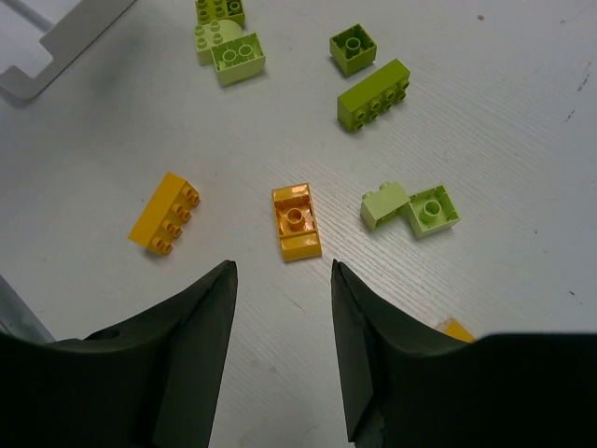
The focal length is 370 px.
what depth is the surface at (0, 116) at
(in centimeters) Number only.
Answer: 37.9
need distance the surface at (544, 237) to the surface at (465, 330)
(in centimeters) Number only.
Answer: 10.9
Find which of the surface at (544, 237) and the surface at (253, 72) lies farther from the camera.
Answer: surface at (253, 72)
